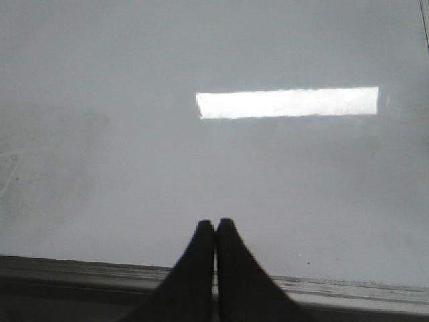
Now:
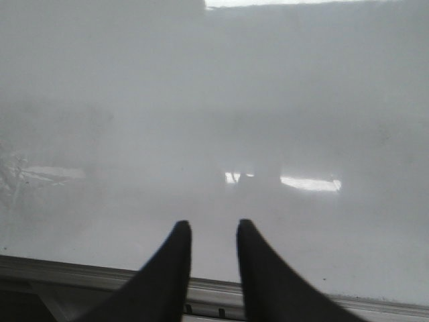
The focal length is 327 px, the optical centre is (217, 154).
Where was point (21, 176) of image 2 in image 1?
[13, 173]
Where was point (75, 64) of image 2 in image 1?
[81, 79]
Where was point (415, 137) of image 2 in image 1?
[377, 128]
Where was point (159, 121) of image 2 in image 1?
[150, 122]
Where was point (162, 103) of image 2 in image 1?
[154, 107]
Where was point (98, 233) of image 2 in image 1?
[79, 226]
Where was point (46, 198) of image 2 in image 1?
[33, 194]
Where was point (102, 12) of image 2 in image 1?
[110, 41]
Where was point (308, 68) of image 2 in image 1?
[280, 77]
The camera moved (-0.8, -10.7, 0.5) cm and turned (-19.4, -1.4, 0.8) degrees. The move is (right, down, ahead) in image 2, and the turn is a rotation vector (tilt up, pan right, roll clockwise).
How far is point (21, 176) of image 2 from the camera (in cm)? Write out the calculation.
Match in image 1: (13, 173)
Lens distortion: small
With the camera's turn undone = (13, 173) rotated by (19.4, 1.4, -0.8) degrees = (16, 63)
Disparity in y = 63 − 176 = -113 px
Pixels from centre = 63 − 154 = -91 px
Depth = (focal length × move down − pixels from centre × move ahead) ÷ disparity = (327 × (-10.7) − (-91) × 0.5) ÷ (-113) = (-3498.9 − (-45.5)) ÷ (-113) = -3453.4 ÷ (-113) = 30.6 cm
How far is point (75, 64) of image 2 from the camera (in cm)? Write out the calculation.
Match in image 1: (81, 79)
Lens distortion: small
With the camera's turn undone = (81, 79) rotated by (19.4, 1.4, -0.8) degrees = (69, -49)
Disparity in y = -49 − 64 = -113 px
Pixels from centre = -49 − 154 = -203 px
Depth = (focal length × move down − pixels from centre × move ahead) ÷ disparity = (327 × (-10.7) − (-203) × 0.5) ÷ (-113) = (-3498.9 − (-101.5)) ÷ (-113) = -3397.4 ÷ (-113) = 30.1 cm
